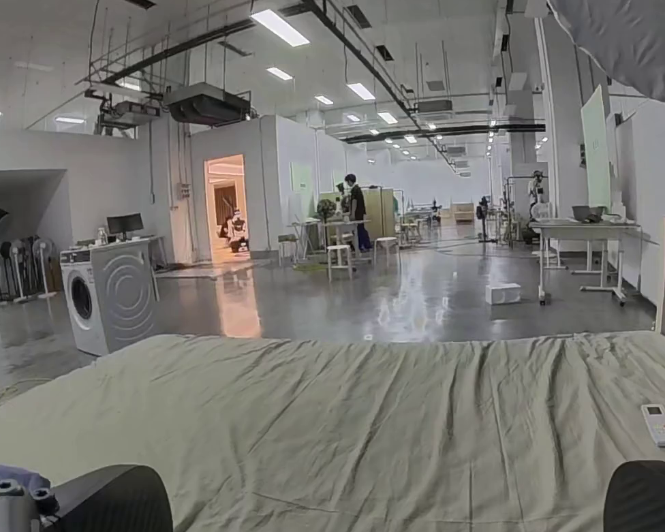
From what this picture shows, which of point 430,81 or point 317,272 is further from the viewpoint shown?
point 430,81

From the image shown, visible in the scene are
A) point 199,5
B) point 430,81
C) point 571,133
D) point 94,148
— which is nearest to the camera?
point 571,133

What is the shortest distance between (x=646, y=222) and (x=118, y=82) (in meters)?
8.786

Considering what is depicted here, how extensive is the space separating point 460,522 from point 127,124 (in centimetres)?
897.9

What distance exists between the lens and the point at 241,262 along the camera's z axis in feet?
25.552

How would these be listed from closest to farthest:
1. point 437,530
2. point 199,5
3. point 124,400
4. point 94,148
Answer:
point 437,530, point 124,400, point 199,5, point 94,148

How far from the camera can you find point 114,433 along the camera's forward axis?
2.490 feet

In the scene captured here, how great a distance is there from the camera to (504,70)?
22.457ft

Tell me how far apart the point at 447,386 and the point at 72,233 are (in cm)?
785.2

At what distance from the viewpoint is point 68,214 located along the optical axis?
649.0 cm

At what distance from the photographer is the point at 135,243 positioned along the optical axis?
286.6 centimetres

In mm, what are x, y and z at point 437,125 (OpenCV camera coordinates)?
(2211, -3073, 7828)

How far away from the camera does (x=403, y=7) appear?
6605 mm

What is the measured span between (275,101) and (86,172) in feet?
14.475

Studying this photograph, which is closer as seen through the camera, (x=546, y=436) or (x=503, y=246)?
(x=546, y=436)

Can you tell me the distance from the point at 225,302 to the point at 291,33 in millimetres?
3617

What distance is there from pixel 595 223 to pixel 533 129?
15.391ft

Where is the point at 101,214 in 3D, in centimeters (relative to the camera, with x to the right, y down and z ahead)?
(-478.4, -106.7, 710.5)

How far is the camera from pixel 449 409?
0.758 metres

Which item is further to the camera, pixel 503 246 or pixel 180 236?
pixel 180 236

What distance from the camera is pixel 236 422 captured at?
803 millimetres

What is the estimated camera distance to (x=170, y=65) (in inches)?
291.16

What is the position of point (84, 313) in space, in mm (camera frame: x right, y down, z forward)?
(-2010, 349, 2719)
